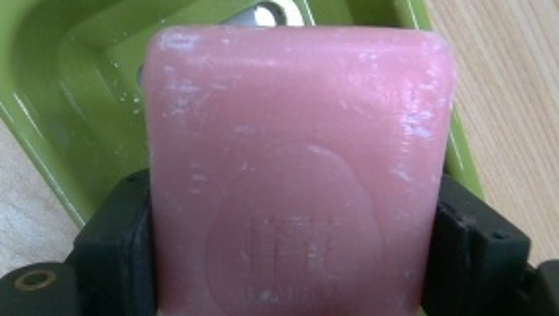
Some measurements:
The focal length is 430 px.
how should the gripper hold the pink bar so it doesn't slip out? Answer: firmly by its two sides
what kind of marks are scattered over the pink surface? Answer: whitish scuffs and streaks
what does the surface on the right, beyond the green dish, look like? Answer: light wood grain
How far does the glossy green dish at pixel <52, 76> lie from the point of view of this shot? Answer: Around 3.9 inches.
